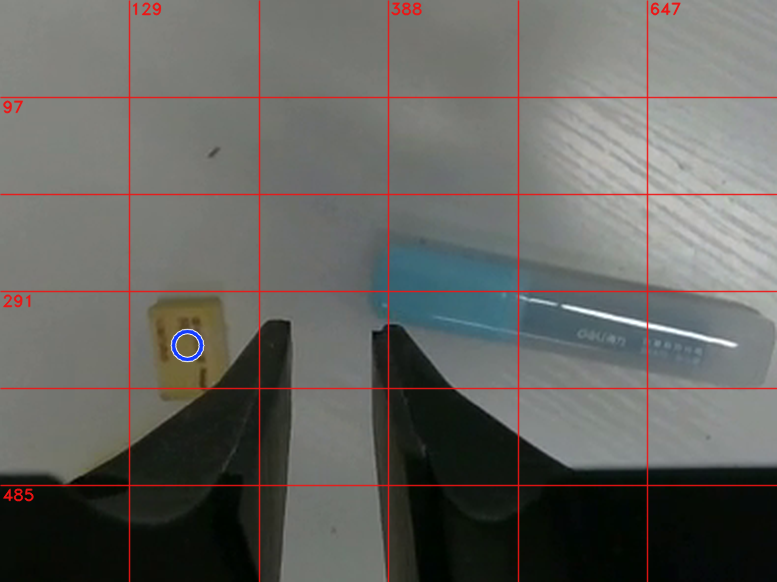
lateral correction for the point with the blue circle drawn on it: left by 4.8 centimeters
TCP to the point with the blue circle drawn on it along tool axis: 5.7 centimeters
